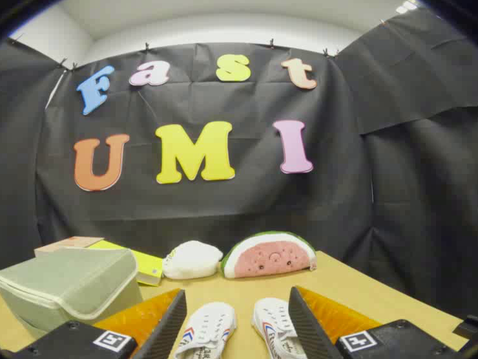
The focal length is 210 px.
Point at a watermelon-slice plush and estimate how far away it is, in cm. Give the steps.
Pixel: (273, 252)
Edges: (223, 258), (312, 247)
Size in pixels = √((312 − 223)² + (258 − 247)²) = 90 px
Physical size ≈ 27.0 cm
Depth = focal length × physical size / size in pixels = 210 × 27.0 / 90 = 63.0 cm
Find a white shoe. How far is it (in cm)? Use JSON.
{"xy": [281, 337], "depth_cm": 22.6}
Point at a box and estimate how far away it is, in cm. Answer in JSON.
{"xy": [77, 242], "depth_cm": 50.4}
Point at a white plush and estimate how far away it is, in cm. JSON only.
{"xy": [190, 263], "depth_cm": 56.4}
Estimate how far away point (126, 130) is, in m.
0.816
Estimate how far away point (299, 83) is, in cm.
91.3
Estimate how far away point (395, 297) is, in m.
0.305
